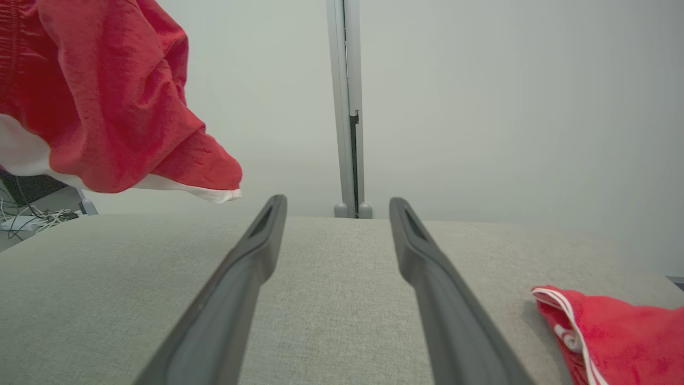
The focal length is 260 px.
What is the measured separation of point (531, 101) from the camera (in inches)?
21.69

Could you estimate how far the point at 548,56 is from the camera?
0.512m

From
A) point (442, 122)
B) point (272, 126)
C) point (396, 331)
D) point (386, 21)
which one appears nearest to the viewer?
point (396, 331)

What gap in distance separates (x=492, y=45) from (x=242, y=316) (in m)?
0.660

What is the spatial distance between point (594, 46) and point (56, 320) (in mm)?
960

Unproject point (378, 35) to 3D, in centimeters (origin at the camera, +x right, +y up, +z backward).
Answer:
(8.2, 33.7, -56.3)

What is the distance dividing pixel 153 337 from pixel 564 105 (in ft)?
2.618

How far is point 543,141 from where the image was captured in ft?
1.895

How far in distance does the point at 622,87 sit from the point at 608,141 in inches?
4.48

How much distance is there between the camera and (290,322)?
261 millimetres

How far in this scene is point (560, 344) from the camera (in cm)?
21.8

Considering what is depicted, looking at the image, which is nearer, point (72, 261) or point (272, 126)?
point (72, 261)

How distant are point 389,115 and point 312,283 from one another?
1.495 feet

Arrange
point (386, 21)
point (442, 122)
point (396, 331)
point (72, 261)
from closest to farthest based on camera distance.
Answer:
point (396, 331) < point (72, 261) < point (386, 21) < point (442, 122)

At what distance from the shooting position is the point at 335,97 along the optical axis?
0.630 metres

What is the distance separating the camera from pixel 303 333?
24.8cm

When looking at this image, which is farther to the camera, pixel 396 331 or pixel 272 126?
pixel 272 126

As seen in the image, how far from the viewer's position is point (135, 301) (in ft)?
0.984

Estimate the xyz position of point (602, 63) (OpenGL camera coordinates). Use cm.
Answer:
(52.7, 25.4, -49.5)

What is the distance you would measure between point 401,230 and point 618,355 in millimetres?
238

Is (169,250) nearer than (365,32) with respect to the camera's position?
Yes

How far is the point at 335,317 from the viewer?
10.34 inches

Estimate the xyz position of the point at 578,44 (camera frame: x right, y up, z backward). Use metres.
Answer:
(0.472, 0.290, -0.492)
